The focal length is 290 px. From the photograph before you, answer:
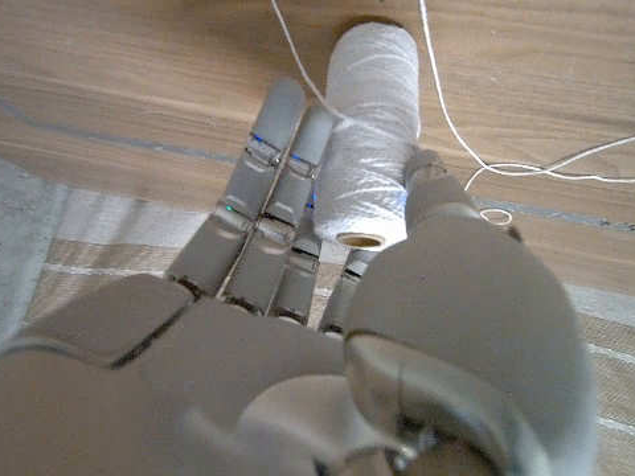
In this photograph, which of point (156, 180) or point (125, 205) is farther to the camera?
point (125, 205)

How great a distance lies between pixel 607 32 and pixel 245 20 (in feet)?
0.558

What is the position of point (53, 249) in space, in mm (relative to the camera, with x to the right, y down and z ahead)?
(-523, 20, 557)

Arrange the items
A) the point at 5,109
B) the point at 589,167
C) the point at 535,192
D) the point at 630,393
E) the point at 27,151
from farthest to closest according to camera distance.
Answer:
the point at 630,393 → the point at 27,151 → the point at 5,109 → the point at 535,192 → the point at 589,167

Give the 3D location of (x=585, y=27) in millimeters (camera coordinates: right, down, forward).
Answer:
(117, -85, 136)

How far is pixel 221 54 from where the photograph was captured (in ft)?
0.605

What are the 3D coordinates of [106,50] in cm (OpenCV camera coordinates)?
(-14.6, -11.9, 19.9)

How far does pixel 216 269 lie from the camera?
0.309 ft

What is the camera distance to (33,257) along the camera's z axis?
553mm

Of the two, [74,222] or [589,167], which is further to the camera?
[74,222]

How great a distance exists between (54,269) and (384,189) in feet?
2.286

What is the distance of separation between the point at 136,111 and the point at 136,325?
26.8 cm

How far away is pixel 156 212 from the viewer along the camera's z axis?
1.899 ft

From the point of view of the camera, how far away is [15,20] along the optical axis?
0.189 meters

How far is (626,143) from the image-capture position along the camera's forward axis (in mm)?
193

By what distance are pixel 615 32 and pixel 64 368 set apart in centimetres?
22.2

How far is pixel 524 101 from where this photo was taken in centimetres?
17.8

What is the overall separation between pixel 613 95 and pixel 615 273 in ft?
1.160

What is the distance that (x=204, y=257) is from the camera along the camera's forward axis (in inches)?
3.70

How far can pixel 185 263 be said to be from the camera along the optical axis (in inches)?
3.60

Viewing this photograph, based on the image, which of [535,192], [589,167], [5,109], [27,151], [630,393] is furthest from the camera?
[630,393]

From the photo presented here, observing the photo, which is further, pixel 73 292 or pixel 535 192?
pixel 73 292

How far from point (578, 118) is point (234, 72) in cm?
21.3
